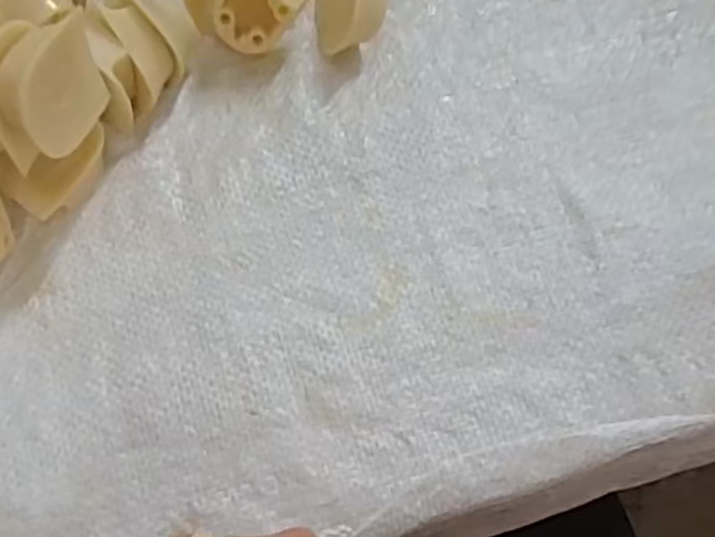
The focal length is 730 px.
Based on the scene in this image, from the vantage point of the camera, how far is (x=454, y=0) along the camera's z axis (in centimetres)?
35.3

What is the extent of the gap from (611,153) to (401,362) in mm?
132

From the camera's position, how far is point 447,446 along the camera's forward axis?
282mm

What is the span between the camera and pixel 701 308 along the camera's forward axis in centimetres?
30.9

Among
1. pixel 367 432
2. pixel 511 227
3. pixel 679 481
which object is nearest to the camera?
pixel 367 432

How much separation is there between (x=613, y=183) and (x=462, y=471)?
14.0 cm

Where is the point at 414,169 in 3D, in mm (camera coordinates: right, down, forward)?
(23, -41, 324)

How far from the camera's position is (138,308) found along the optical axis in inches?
11.51

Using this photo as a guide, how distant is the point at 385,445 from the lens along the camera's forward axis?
11.03 inches

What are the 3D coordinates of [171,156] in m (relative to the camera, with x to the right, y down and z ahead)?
(-0.081, -0.047, 0.317)

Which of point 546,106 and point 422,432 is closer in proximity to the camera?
point 422,432

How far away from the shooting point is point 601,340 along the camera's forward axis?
301mm

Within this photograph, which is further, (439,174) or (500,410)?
(439,174)

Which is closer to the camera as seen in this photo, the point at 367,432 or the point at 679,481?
the point at 367,432

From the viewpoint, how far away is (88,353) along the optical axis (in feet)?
0.934

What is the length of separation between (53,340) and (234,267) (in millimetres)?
80

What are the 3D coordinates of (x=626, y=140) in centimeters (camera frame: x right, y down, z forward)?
(11.4, -5.3, 33.5)

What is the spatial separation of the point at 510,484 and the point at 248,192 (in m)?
0.159

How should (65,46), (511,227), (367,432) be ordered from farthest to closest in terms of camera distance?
(511,227), (367,432), (65,46)

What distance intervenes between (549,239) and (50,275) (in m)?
0.208

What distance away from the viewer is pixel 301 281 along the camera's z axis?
303 millimetres

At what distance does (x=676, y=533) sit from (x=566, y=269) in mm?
808

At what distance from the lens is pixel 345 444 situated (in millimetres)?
279
